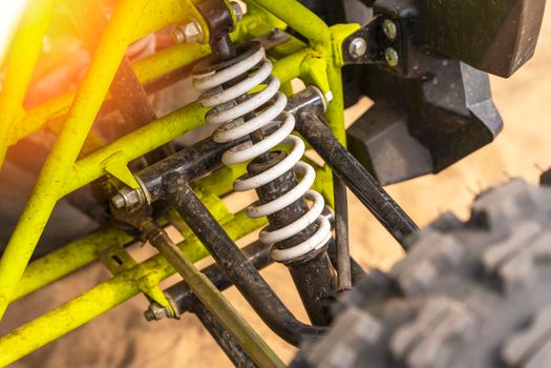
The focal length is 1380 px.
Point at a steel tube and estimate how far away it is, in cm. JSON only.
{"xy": [238, 266], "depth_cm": 142.5}
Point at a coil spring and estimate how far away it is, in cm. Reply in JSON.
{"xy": [256, 118], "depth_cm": 142.6}
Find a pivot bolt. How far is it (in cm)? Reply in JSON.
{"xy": [127, 198], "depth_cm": 148.1}
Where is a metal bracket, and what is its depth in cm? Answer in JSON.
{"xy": [376, 43], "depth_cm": 162.2}
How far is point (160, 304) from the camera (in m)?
1.599
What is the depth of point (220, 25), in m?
1.422
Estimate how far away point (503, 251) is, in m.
1.101
